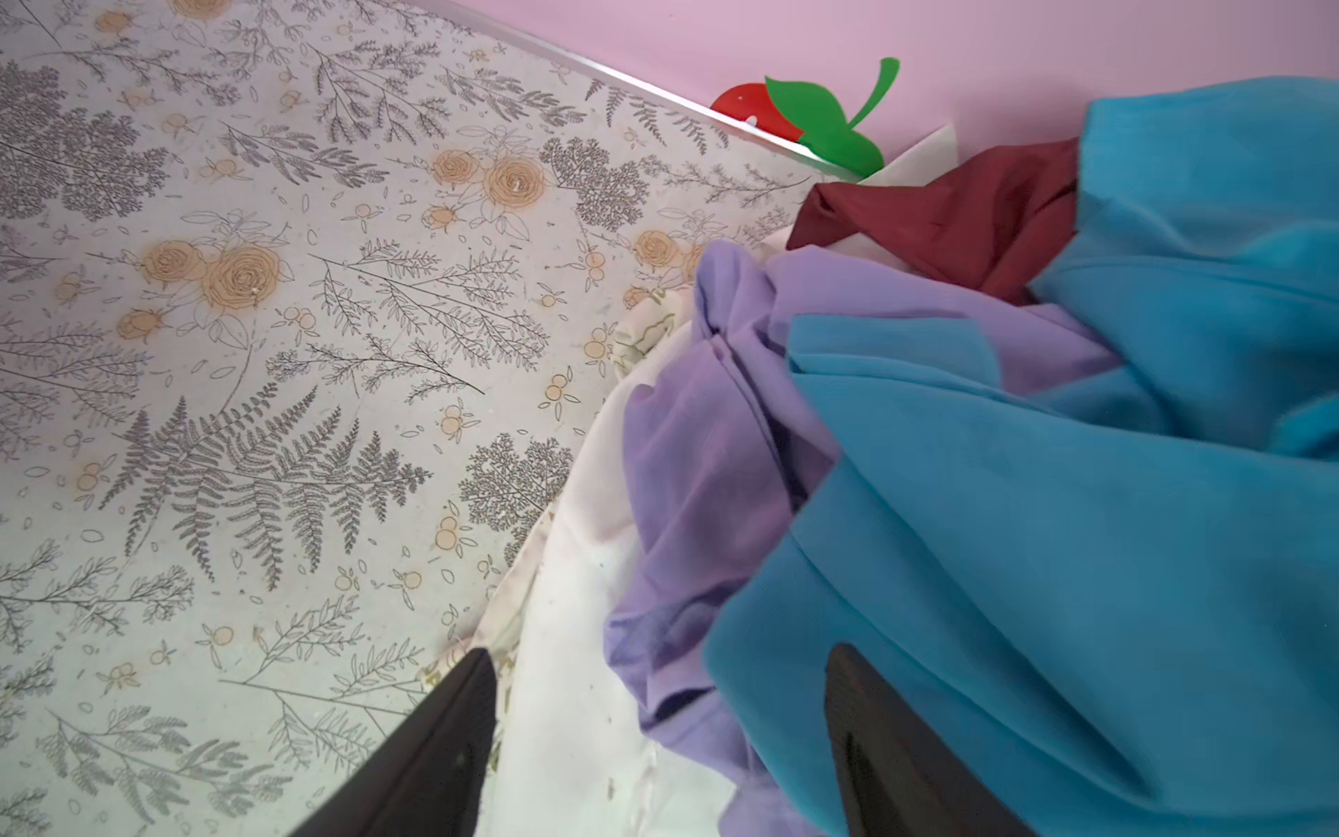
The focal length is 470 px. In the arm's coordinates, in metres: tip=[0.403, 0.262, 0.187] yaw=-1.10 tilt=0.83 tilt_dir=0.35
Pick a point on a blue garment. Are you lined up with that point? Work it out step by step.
Blue garment: at (1071, 553)
Where the gripper would land, going straight down: (629, 641)
Gap right in the image ~ 0.090 m
Gap up in the image ~ 0.022 m
Image right, in the arm's axes = (cos(yaw), sin(yaw)) = (cos(-1.10), sin(-1.10)) = (0.454, -0.891)
Image up, in the arm's axes = (-sin(yaw), cos(yaw)) = (0.891, 0.454)
Move = gap right * image right + gap up * image up = 0.090 * (0.454, -0.891) + 0.022 * (0.891, 0.454) = (0.060, -0.070) m
Target = tip + move = (0.403, 0.262) + (0.060, -0.070) = (0.463, 0.192) m
Distance to move = sqrt(0.060**2 + (-0.070)**2) = 0.092 m
Lined up (within 0.02 m)? 0.092 >= 0.02, so no
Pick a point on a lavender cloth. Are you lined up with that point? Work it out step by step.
Lavender cloth: at (732, 448)
Where the gripper would land, going straight down: (629, 641)
Gap right in the image ~ 0.035 m
Gap up in the image ~ 0.061 m
Image right, in the arm's axes = (cos(yaw), sin(yaw)) = (cos(-1.10), sin(-1.10)) = (0.454, -0.891)
Image up, in the arm's axes = (-sin(yaw), cos(yaw)) = (0.891, 0.454)
Move = gap right * image right + gap up * image up = 0.035 * (0.454, -0.891) + 0.061 * (0.891, 0.454) = (0.070, -0.003) m
Target = tip + move = (0.403, 0.262) + (0.070, -0.003) = (0.473, 0.259) m
Distance to move = sqrt(0.070**2 + (-0.003)**2) = 0.070 m
Lined up (within 0.02 m)? 0.070 >= 0.02, so no
